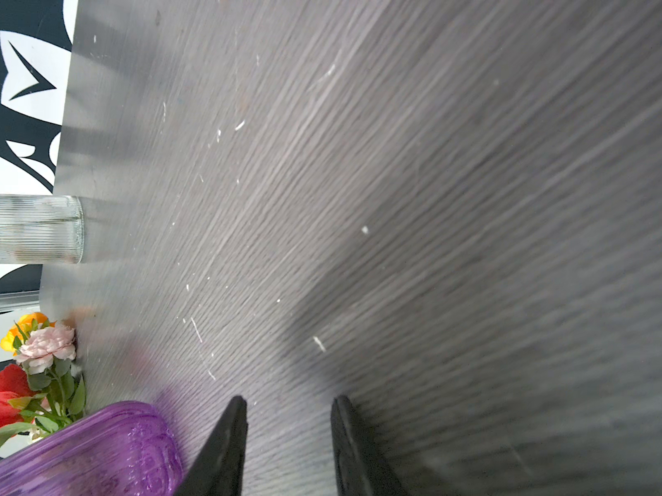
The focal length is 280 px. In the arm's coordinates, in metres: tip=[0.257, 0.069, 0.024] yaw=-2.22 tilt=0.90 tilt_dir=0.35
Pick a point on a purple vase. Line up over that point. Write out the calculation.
Purple vase: at (114, 453)
Going straight down, the gripper lands at: (318, 393)
Gap right in the picture ≈ -0.133 m
Gap up in the picture ≈ -0.072 m
Picture right, in the arm's axes = (cos(yaw), sin(yaw)) = (cos(-2.22), sin(-2.22)) = (-0.605, -0.797)
Picture up, in the arm's axes = (-sin(yaw), cos(yaw)) = (0.797, -0.605)
Move = gap right × picture right + gap up × picture up = -0.133 × (-0.605, -0.797) + (-0.072) × (0.797, -0.605) = (0.023, 0.150) m
Goal = tip + move = (0.257, 0.069) + (0.023, 0.150) = (0.280, 0.219) m
Length of the move = √(0.023² + 0.150²) = 0.152 m
Already lined up (within 0.02 m)? 0.152 ≥ 0.02, so no
